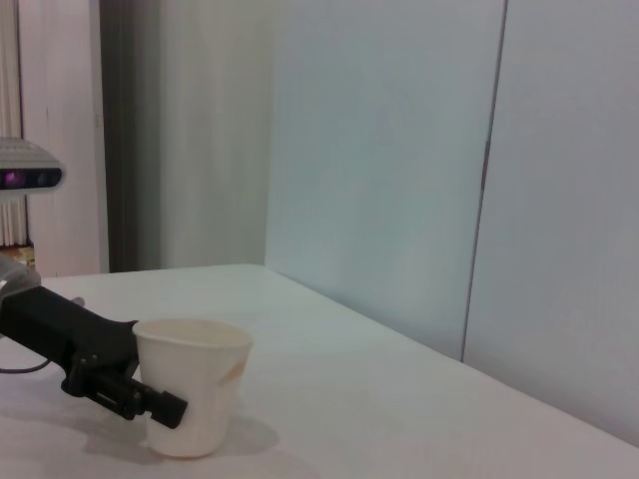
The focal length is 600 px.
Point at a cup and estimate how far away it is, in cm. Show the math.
Location: (192, 383)
Endpoints: (193, 318), (193, 457)
Apparent size = 457 − 318 = 139 px
Actual size ≈ 9.6 cm
Depth = focal length × actual size ÷ apparent size = 600 × 9.6 ÷ 139 = 41.4 cm
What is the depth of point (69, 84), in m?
1.585
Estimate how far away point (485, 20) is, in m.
0.539
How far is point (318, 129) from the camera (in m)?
0.758
